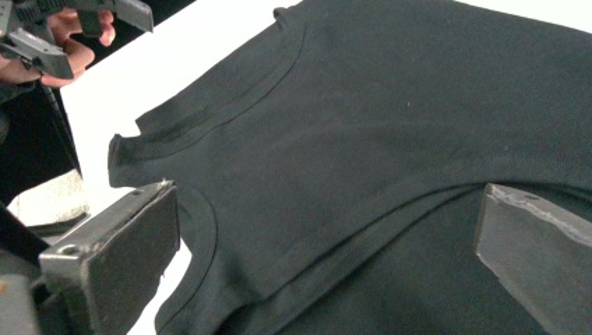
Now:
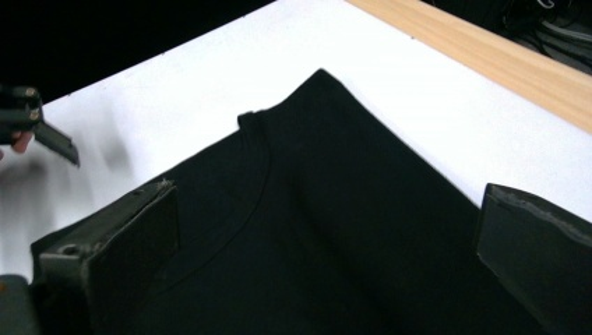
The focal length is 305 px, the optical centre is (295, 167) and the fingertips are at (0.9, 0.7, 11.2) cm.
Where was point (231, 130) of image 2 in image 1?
[270, 23]
